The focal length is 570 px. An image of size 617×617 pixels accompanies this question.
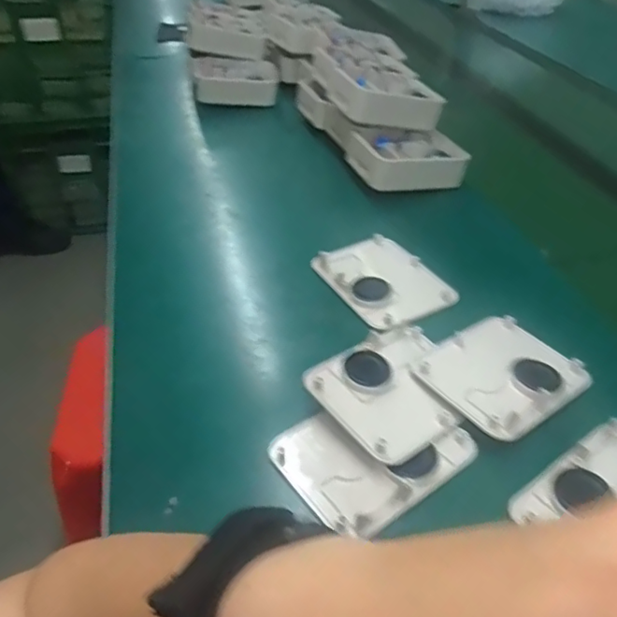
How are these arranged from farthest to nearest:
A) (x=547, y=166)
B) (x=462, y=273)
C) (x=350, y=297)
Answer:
1. (x=462, y=273)
2. (x=547, y=166)
3. (x=350, y=297)

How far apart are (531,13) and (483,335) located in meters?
1.233

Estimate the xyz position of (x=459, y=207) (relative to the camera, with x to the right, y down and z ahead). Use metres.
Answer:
(0.192, -0.129, 0.728)

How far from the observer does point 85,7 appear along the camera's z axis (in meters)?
1.835

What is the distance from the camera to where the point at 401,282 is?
0.574 m

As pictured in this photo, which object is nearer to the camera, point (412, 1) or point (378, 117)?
point (378, 117)

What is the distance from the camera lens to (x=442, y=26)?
5.027ft

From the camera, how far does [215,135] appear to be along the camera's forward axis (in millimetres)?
947

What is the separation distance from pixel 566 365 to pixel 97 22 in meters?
1.981

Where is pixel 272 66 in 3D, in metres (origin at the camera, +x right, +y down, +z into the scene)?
(-0.060, -0.404, 0.955)

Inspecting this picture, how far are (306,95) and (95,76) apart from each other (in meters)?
1.138

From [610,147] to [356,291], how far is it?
64.9cm

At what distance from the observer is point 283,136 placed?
94.2 cm

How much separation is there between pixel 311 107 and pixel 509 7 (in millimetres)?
867

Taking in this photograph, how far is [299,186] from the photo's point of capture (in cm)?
99.2

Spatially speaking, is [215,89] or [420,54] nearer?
[215,89]

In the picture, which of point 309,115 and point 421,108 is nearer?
point 421,108

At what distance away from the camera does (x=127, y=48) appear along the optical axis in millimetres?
1149

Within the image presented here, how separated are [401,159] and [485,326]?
0.260 metres

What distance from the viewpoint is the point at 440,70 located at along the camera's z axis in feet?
5.173

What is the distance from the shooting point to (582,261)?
2.161ft

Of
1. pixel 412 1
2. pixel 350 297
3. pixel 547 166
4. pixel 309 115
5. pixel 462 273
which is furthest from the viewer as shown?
pixel 412 1

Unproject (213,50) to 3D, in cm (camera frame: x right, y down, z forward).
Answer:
(-15.8, -42.9, 95.2)
